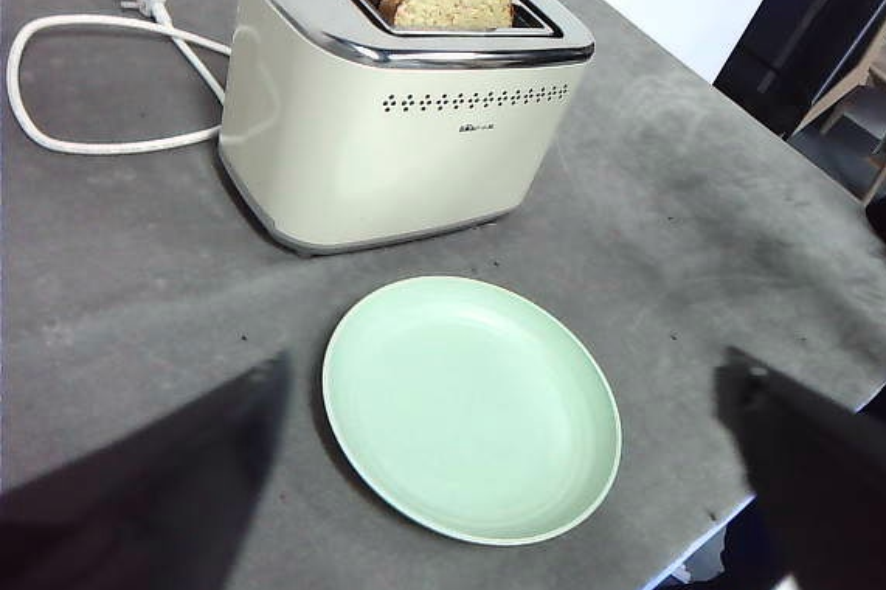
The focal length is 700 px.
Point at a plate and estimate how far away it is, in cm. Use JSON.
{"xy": [474, 412], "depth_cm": 46.5}
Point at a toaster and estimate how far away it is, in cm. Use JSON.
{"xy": [370, 132], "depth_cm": 44.7}
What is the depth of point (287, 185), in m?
0.476
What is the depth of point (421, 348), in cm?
48.9
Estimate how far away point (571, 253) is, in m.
0.642
